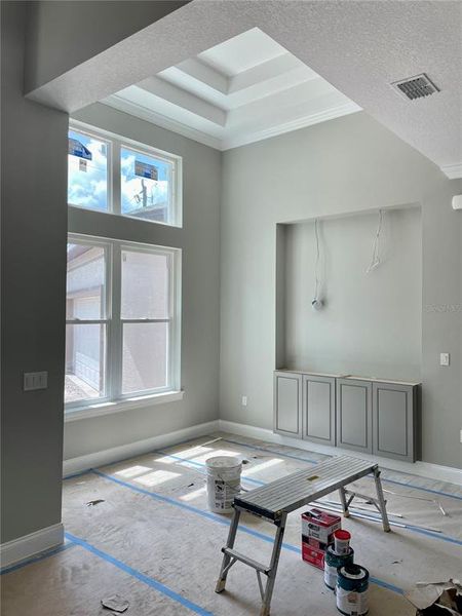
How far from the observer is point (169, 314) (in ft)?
17.2

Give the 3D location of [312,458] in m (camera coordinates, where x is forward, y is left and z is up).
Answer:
(4.66, -0.85, -1.56)

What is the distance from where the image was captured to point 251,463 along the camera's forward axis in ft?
14.7

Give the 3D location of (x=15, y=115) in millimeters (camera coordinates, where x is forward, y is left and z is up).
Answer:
(2691, 1288, 1153)

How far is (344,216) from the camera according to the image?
4832 millimetres

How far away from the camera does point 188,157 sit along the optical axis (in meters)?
5.34

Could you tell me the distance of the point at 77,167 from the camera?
4312 millimetres

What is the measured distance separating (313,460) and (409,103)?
339cm

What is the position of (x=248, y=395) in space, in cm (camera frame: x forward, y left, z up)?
(549, -22, -107)

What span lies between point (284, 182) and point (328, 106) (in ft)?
2.97

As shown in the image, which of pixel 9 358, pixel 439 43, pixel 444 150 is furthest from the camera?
pixel 444 150

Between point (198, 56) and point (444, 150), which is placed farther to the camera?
point (198, 56)

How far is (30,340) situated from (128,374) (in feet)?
6.84

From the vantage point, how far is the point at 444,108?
8.86 ft

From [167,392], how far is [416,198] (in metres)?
3.30

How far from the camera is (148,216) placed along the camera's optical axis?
16.3 ft

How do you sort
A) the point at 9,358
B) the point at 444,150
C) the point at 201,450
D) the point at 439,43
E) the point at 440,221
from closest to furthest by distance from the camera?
the point at 439,43 → the point at 9,358 → the point at 444,150 → the point at 440,221 → the point at 201,450

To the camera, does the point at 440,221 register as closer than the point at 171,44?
No

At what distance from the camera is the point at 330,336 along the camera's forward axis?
16.4 feet

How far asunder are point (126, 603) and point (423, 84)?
3.16 metres

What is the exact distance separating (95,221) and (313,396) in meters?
2.87

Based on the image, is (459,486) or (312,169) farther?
(312,169)

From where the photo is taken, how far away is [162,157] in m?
5.15
